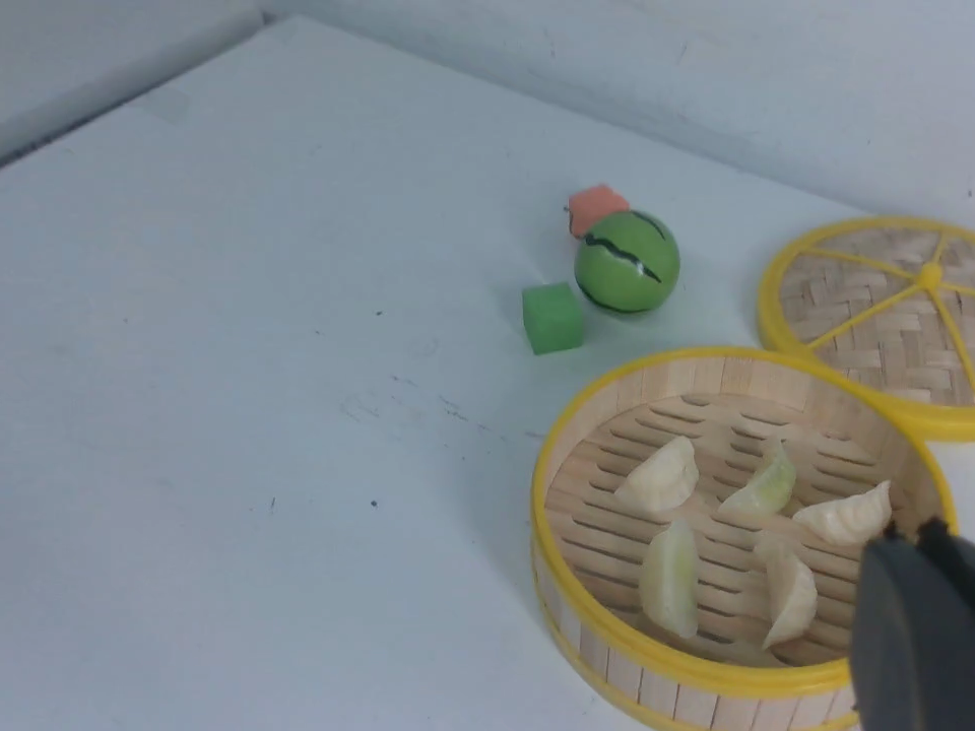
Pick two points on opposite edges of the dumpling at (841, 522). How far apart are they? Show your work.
Real span ≈ 4.4 cm
Endpoints: (813, 532), (891, 507)
Span in pixels = sqrt((891 - 813)^2 + (532 - 507)^2) = 82 px
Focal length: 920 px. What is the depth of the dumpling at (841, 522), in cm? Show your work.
Distance from the camera = focal length * real span / span in pixels = 920 * 4.4 / 82 = 49.4 cm
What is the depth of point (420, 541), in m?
0.545
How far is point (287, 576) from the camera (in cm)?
53.1
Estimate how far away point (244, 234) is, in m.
0.766
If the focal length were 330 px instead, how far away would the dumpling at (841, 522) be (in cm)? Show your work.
Distance from the camera = focal length * real span / span in pixels = 330 * 4.4 / 82 = 17.7 cm
